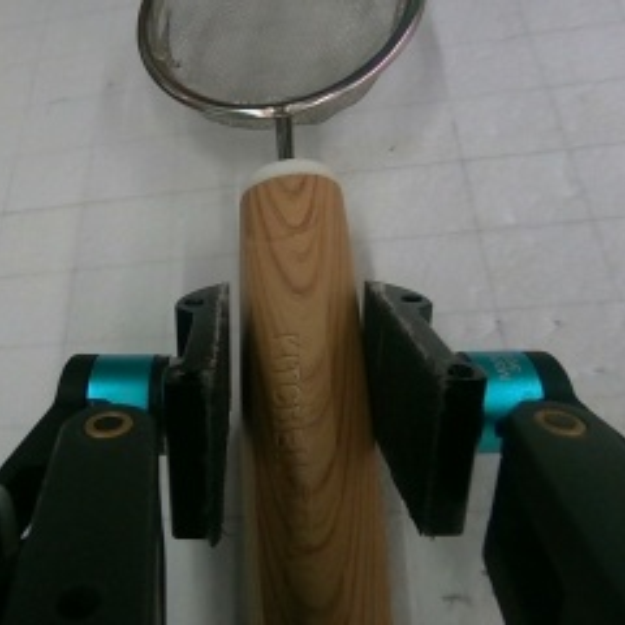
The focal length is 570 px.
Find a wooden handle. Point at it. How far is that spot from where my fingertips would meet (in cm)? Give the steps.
Where the fingertips would meet: pixel (285, 344), depth: about 11.2 cm
Wooden handle: pixel (313, 490), depth: about 8.6 cm
Forward = object depth - fingertip depth = 8.6 - 11.2 = -2.6 cm
Right of the fingertips: about 0.2 cm
Down from the fingertips: about 2.1 cm
Straight-line distance = sqrt(forward^2 + right^2 + down^2) = sqrt((-2.6)^2 + 0.2^2 + 2.1^2) = 3.3 cm
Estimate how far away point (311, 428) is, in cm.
8.9
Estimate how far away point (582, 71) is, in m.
0.14
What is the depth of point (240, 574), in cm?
10.3
